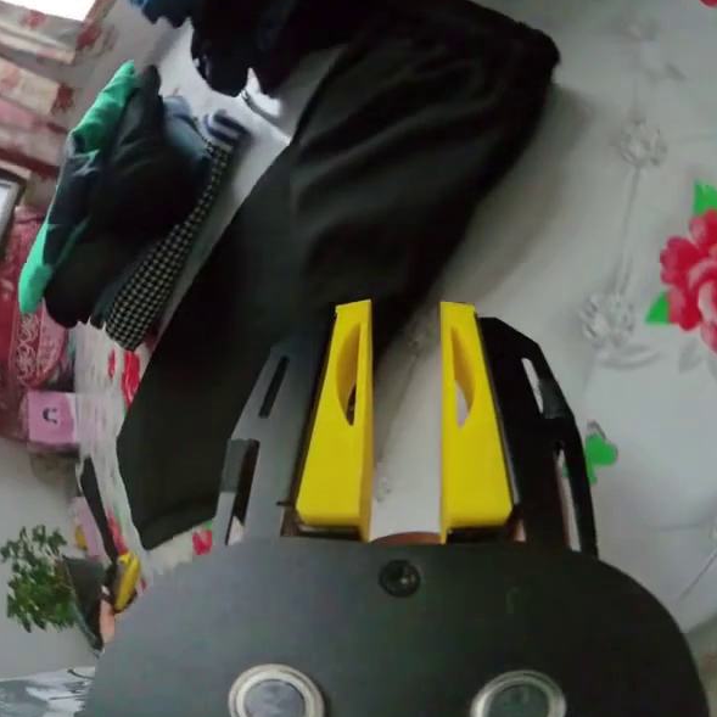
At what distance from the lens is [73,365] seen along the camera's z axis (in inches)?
61.47

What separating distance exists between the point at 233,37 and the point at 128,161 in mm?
254

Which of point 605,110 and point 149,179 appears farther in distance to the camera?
point 149,179

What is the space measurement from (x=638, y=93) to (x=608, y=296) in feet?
0.631

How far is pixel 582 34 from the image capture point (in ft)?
0.632

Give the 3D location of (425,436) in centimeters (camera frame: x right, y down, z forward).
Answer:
(5.7, 6.8, 29.2)

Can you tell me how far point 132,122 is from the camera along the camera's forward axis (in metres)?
0.352

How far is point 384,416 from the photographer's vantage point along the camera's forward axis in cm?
31.6

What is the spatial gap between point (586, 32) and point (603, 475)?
40.9 centimetres

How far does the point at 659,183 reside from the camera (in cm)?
17.7

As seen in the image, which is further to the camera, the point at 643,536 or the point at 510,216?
the point at 510,216

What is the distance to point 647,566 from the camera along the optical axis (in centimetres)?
17.6

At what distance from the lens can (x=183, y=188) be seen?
445 mm

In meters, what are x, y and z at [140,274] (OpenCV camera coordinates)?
(-0.410, -0.144, 0.562)

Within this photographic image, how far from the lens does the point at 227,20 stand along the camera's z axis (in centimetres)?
32.1

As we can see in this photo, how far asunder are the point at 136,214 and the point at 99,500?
128.2cm

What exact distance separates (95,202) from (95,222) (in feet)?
0.132

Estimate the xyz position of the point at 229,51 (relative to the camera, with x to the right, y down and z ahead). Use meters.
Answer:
(-0.216, -0.467, 0.381)

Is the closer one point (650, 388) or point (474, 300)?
point (650, 388)

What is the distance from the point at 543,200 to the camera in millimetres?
235
